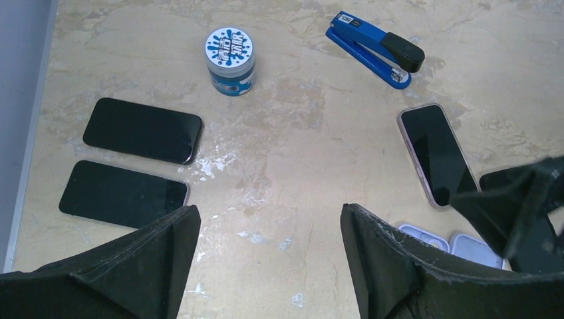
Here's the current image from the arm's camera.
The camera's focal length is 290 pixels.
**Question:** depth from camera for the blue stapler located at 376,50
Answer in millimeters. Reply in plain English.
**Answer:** Seen from the camera, the blue stapler located at 376,50 lies at a depth of 414 mm.

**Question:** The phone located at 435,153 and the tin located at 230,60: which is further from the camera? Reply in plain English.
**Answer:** Out of the phone located at 435,153 and the tin located at 230,60, the one further from the camera is the phone.

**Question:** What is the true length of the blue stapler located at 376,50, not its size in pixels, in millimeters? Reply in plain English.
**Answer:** In real life, the blue stapler located at 376,50 is about 142 mm long.

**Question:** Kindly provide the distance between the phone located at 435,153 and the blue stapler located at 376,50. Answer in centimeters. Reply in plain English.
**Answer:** Measured point to point, the phone located at 435,153 and the blue stapler located at 376,50 are 17.3 cm apart.

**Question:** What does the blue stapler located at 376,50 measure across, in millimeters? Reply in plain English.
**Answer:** Side to side, the width of the blue stapler located at 376,50 is about 55 mm.

